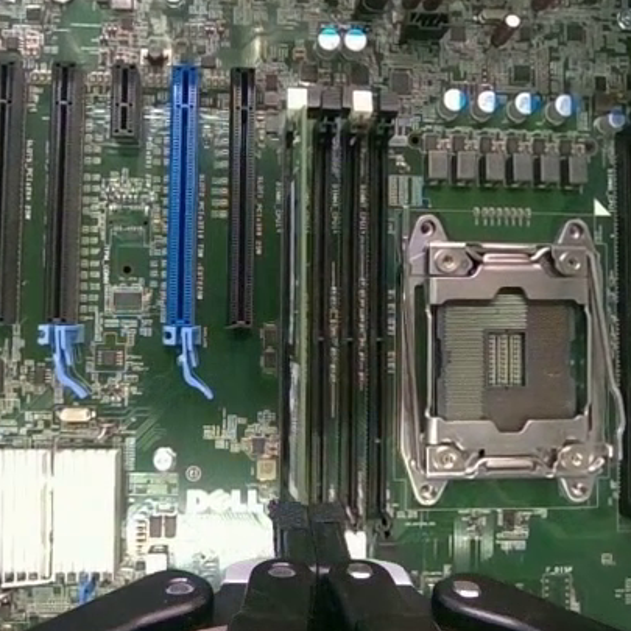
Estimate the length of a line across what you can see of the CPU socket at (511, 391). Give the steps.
Real size ≈ 8.3 cm
Opposite edges: (511, 243), (511, 477)
Size in the image = 477 - 243 = 234 px
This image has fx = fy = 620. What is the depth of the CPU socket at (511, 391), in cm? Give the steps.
Depth = focal length * real size / size in the image = 620 * 8.3 / 234 = 22.0 cm
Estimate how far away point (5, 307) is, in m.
0.205
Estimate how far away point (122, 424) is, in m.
0.213
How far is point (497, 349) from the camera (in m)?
0.221
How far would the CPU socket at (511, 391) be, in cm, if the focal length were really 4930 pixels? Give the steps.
Depth = focal length * real size / size in the image = 4930 * 8.3 / 234 = 174.9 cm
